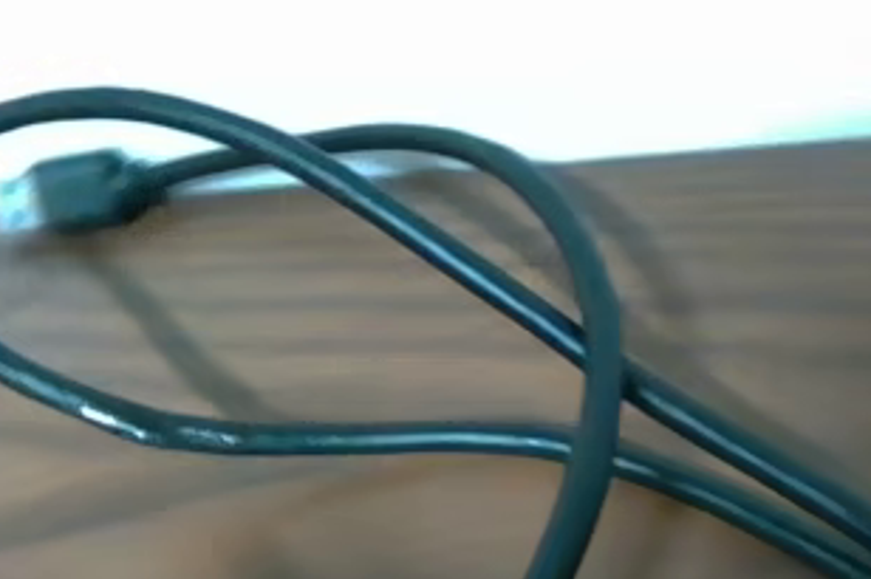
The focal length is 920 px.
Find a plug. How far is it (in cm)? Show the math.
Position in the image: (77, 190)
Edge pixels: (67, 155), (78, 230)
Size in pixels = sqrt((78 - 67)^2 + (230 - 155)^2) = 76 px
Actual size: about 1.5 cm
Depth = focal length * actual size / size in pixels = 920 * 1.5 / 76 = 18.2 cm
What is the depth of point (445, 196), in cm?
16.2
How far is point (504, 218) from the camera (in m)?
0.155
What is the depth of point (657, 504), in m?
0.118
